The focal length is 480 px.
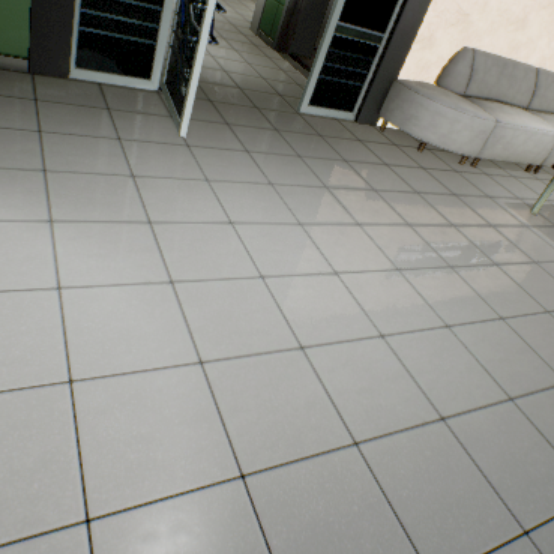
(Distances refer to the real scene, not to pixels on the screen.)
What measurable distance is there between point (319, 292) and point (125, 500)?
145 cm

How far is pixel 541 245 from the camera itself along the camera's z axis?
417 cm

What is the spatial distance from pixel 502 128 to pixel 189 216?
388 cm

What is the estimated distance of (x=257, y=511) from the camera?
1.68 m

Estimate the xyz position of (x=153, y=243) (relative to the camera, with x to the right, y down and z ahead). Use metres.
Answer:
(-0.65, -0.19, 2.57)

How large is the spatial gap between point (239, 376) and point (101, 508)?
2.33 ft

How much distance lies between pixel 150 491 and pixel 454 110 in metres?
4.59

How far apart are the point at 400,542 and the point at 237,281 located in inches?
53.0

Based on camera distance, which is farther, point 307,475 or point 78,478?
point 307,475

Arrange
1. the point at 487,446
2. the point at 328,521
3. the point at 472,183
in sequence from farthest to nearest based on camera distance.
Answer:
the point at 472,183
the point at 487,446
the point at 328,521

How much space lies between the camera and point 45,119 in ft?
10.6

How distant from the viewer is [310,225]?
3211 mm

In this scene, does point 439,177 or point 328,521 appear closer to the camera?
point 328,521

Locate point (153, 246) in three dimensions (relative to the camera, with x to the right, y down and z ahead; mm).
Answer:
(-647, -170, 2546)

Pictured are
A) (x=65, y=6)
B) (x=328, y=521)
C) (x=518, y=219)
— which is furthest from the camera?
(x=518, y=219)

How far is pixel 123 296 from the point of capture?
87.2 inches

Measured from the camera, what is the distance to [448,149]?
5068mm

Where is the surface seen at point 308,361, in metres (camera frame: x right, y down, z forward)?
(0.15, 0.37, 2.26)

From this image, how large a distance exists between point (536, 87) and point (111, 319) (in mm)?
5993

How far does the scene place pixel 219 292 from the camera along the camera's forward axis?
244 centimetres

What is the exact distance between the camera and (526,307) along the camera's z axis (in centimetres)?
326

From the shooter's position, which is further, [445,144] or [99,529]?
[445,144]

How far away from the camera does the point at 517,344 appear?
288 cm
